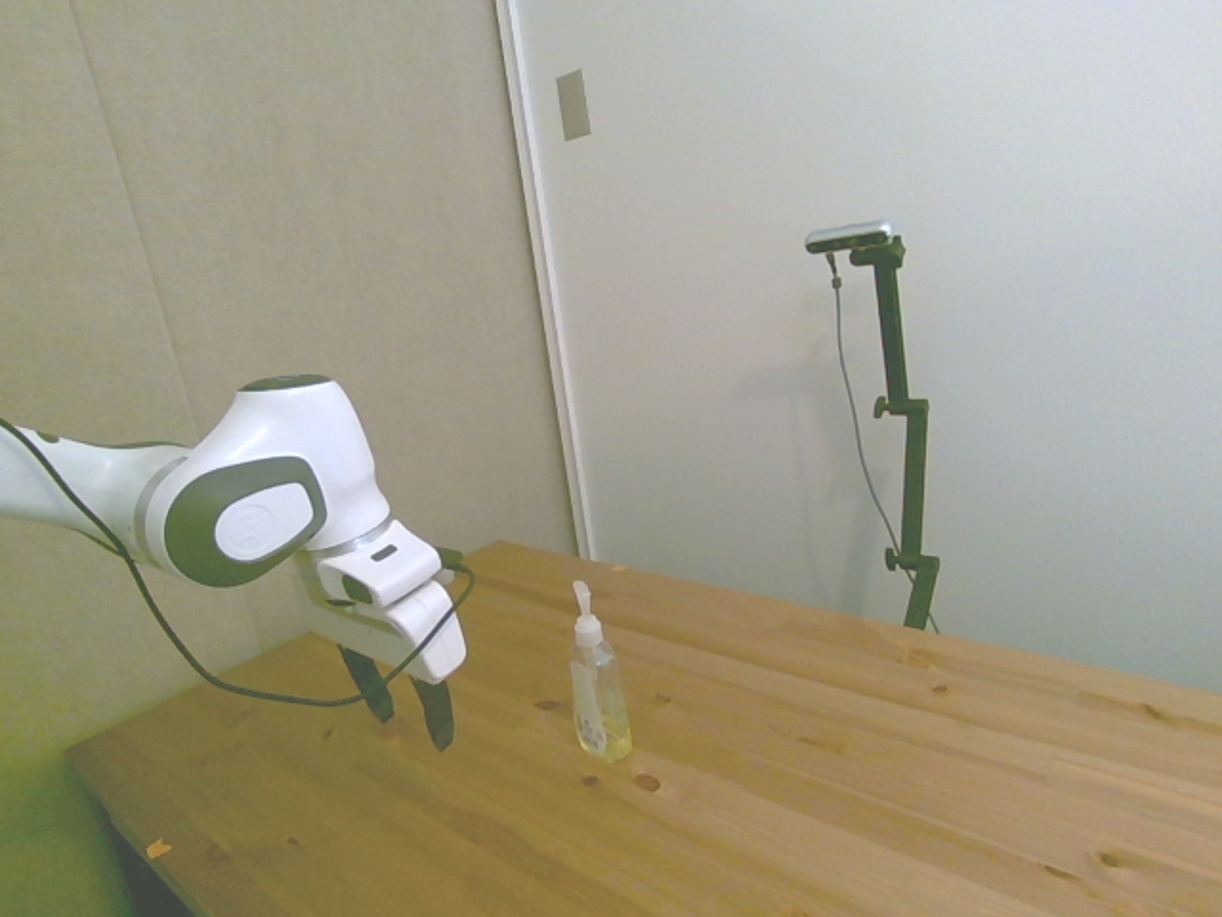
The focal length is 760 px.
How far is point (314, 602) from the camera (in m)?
0.70
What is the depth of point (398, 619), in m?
0.59
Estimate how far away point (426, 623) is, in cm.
59.7
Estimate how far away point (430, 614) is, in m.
0.60
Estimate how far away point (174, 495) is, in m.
0.51
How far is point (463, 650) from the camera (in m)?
0.62
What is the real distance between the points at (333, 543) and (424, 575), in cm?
7.6
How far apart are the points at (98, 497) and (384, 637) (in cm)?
23.6
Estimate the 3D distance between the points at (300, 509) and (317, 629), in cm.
21.4
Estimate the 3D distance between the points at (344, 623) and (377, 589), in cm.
12.0
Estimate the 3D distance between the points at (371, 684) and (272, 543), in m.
0.24
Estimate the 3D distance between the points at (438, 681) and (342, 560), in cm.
14.0
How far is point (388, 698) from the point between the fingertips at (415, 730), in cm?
4.5
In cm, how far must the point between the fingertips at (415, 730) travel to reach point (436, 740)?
5.3
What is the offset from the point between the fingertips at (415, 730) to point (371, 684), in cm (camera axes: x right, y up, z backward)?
-4.3, 4.2, -0.6
